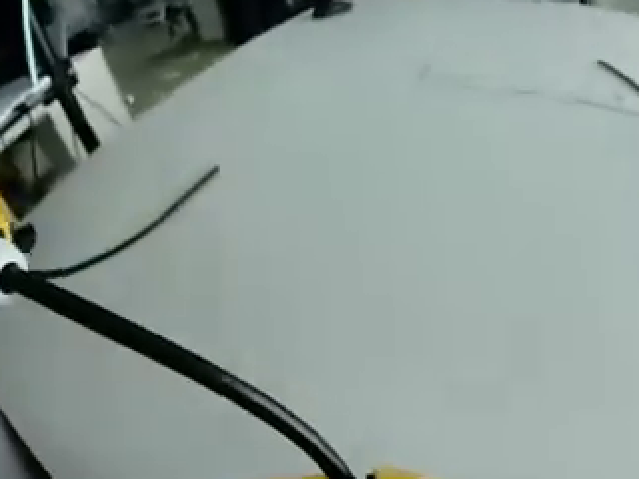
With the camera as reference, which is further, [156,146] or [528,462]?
[156,146]

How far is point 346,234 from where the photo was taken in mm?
327

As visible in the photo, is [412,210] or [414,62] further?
[414,62]

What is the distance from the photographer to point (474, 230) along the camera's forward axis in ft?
0.984

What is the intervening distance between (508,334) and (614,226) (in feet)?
0.456

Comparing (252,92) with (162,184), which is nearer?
(162,184)

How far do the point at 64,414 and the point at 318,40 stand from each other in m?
0.726

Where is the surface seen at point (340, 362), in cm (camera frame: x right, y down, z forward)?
(1.2, 7.3, 24.5)

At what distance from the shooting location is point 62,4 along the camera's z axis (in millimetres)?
3697

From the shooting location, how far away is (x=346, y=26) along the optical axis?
787 mm

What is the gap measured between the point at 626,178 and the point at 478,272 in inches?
7.43

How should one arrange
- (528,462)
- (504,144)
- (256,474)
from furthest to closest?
(504,144) → (256,474) → (528,462)

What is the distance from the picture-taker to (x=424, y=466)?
18.7cm

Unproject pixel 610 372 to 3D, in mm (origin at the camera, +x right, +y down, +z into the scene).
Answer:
(167, 74, 193)

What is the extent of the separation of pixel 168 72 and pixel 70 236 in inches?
136.59

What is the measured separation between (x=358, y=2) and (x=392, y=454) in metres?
1.048

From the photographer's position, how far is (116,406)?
0.253m

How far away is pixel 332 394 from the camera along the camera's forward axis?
230 mm

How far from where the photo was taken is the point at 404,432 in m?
0.203

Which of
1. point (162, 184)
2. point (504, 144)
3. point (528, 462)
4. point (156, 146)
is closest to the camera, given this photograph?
point (528, 462)

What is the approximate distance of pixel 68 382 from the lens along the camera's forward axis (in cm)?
27.7

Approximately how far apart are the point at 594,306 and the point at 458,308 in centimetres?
9.2

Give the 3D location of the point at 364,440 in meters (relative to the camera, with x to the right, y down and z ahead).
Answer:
(0.023, 0.106, 0.205)
